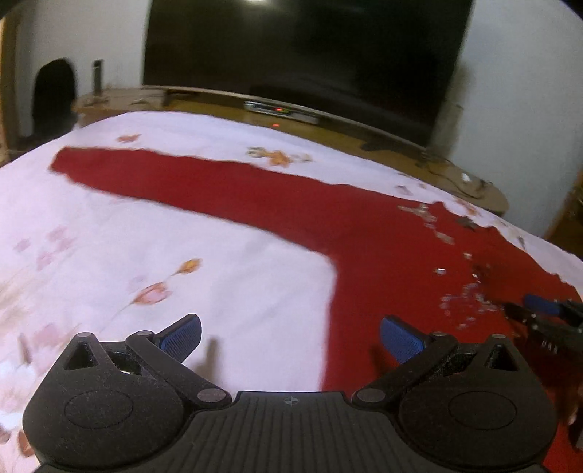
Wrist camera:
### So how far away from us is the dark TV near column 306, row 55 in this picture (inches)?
Around 28.0 in

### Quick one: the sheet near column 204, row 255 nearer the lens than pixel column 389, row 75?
Yes

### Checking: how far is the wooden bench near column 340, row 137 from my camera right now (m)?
Around 0.841 m

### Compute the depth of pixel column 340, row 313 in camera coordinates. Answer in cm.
Around 18.7 cm

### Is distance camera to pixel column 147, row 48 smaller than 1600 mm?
Yes

